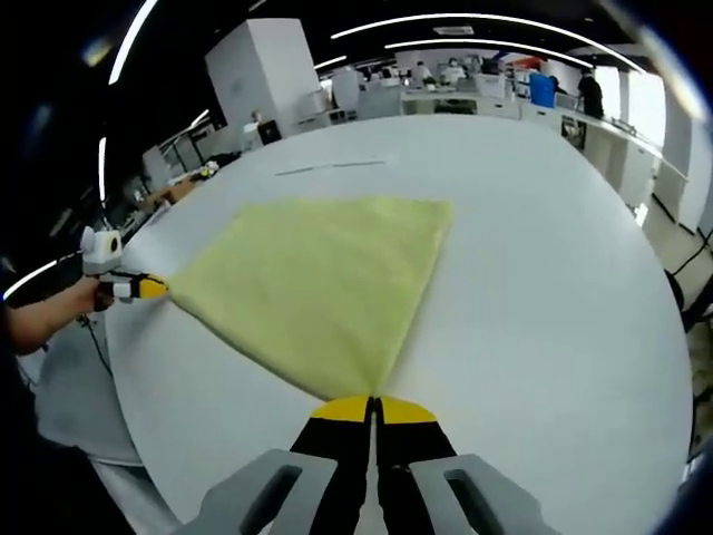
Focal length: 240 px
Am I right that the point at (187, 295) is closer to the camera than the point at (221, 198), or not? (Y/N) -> Y.
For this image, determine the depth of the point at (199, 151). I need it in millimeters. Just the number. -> 3752
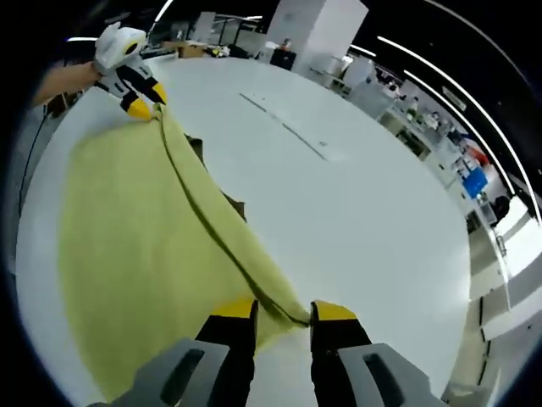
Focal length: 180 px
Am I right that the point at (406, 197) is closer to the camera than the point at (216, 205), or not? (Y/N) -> N.
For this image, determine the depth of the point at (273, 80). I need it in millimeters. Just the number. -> 541
